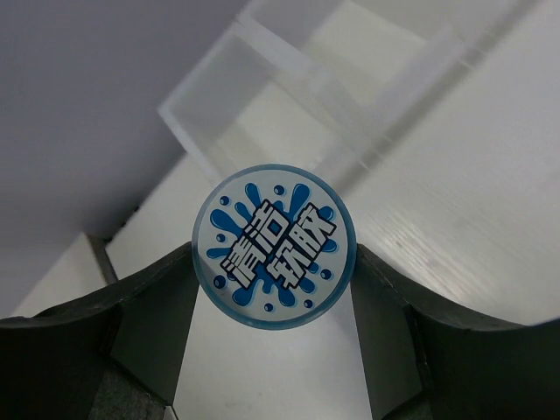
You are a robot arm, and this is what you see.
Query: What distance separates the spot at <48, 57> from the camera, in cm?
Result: Roughly 31.8 cm
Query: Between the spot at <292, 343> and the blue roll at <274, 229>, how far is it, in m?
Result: Roughly 0.203 m
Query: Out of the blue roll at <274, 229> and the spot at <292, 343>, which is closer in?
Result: The blue roll at <274, 229>
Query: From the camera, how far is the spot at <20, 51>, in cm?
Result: Roughly 30.4 cm
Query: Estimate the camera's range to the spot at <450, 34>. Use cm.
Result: Roughly 26.8 cm
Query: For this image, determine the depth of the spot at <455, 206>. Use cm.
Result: Roughly 27.0 cm
